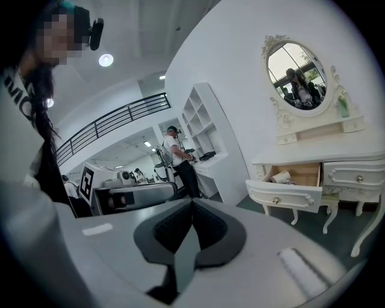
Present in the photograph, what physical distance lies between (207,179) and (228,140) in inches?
34.08

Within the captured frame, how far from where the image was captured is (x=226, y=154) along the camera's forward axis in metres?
1.235

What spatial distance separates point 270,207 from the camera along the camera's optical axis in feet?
2.024

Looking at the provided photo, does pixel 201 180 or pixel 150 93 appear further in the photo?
pixel 150 93

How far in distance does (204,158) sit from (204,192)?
27.32 inches

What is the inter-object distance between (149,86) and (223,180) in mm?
4770

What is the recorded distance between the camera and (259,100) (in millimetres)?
695

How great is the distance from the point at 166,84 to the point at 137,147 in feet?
10.217

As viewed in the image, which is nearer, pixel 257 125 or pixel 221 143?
pixel 257 125

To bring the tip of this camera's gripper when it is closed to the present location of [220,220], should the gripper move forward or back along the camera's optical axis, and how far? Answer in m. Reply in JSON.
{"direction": "back", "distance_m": 0.040}

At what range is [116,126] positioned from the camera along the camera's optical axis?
277.7cm

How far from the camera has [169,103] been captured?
327.9cm

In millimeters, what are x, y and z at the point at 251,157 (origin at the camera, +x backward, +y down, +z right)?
(-1128, 52, 799)

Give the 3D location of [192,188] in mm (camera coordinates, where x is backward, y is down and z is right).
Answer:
(-1681, 665, -20)

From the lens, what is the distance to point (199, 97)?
44.87 inches

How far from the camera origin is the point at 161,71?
10.695ft

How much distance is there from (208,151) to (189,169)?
567mm

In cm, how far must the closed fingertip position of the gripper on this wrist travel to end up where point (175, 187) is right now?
4.1

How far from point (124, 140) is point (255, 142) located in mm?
4017

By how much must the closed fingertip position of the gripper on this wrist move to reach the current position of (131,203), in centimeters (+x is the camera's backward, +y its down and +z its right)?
(-0.4, 2.1, -8.4)

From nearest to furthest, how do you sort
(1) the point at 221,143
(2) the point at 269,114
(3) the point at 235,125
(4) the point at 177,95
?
1. (2) the point at 269,114
2. (3) the point at 235,125
3. (1) the point at 221,143
4. (4) the point at 177,95

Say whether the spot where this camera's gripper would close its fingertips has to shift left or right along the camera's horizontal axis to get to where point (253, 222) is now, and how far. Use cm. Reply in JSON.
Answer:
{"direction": "right", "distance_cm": 5.5}

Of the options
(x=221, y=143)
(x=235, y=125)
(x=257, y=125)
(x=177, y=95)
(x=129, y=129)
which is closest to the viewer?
(x=257, y=125)

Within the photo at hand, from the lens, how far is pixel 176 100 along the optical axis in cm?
261.6

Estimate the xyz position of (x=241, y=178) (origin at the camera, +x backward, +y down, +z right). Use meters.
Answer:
(-1.242, 0.364, 0.734)

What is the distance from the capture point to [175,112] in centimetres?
327.3

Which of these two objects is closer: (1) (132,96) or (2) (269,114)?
(2) (269,114)
